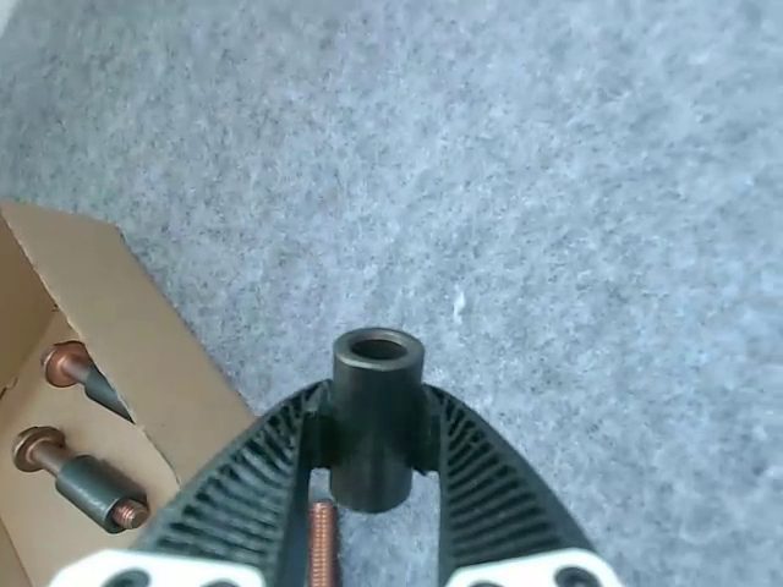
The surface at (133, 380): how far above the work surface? 41 mm
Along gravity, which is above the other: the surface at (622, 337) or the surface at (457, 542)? the surface at (457, 542)
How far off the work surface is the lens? 167 mm
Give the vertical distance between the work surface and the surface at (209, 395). 15 mm
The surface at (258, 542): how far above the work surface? 101 mm
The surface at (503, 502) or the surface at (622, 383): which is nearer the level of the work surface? the surface at (622, 383)
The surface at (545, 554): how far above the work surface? 85 mm
